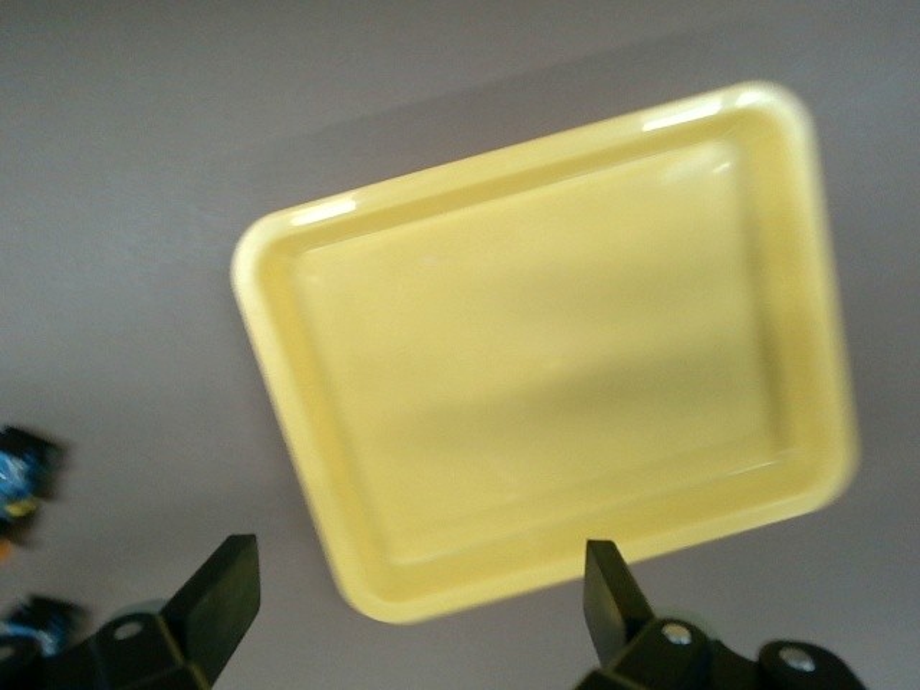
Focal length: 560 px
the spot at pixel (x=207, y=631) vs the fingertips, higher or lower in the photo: lower
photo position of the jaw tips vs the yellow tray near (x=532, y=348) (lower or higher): lower
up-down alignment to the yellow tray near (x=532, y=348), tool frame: 36mm up
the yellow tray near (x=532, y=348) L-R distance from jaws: 56mm right
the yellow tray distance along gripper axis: 196mm
